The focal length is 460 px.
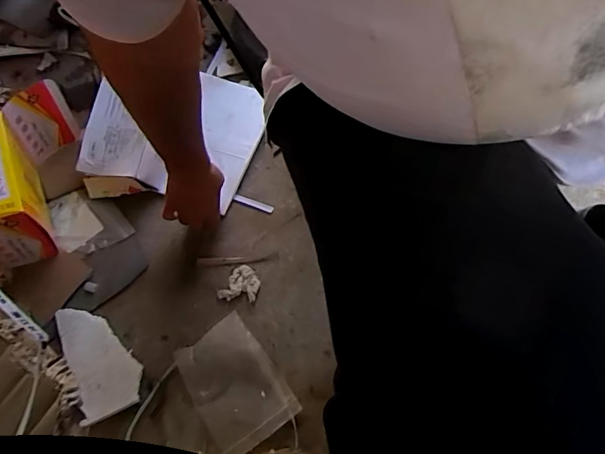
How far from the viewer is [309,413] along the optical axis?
2.013 ft

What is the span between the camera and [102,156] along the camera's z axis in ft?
2.464

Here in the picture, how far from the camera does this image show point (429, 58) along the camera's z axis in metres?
0.157

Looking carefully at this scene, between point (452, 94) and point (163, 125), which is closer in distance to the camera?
point (452, 94)

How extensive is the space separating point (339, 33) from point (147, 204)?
2.161ft

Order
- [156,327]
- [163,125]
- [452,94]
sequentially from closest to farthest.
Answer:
[452,94] → [163,125] → [156,327]

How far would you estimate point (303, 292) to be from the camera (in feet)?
2.318

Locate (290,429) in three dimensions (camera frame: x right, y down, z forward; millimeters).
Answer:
(-15, 268, 604)

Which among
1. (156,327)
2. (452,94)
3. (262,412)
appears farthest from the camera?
(156,327)

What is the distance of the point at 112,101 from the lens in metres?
0.774

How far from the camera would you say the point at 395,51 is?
0.520ft

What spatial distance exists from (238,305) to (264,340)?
6.6cm

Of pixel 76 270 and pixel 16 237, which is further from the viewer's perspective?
pixel 76 270

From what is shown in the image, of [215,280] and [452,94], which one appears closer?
[452,94]

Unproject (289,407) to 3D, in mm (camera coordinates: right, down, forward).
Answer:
(-18, 243, 617)

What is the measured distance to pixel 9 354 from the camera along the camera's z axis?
13.35 inches

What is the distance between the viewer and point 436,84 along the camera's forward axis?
0.165 m

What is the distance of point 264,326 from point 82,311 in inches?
10.75

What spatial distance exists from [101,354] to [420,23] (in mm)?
652

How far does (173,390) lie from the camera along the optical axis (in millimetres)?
638

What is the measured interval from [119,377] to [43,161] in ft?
1.338

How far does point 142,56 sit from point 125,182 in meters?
0.405

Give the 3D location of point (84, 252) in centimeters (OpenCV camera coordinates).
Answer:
(-35.1, 4.0, 73.8)
